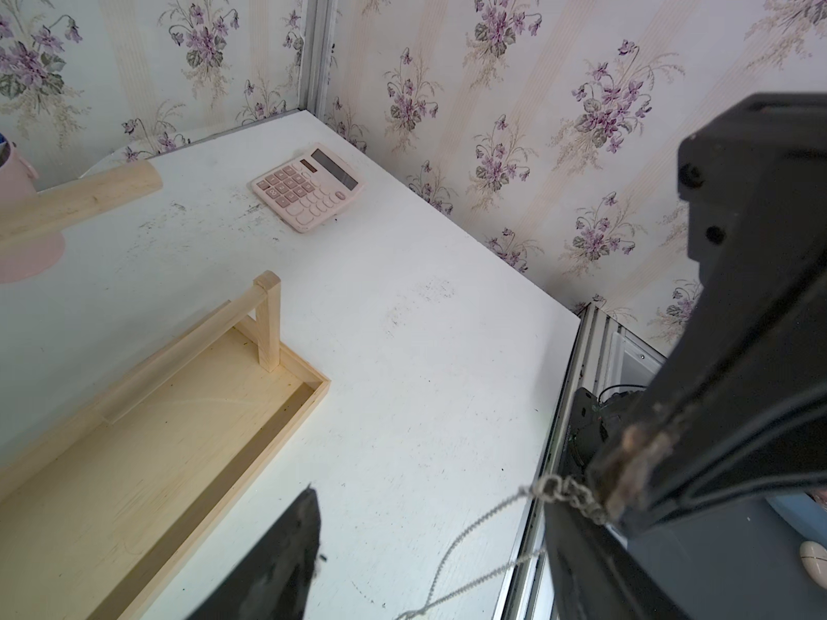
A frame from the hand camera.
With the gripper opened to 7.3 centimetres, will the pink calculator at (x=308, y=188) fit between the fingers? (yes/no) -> no
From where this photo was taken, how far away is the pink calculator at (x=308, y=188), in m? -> 0.577 metres
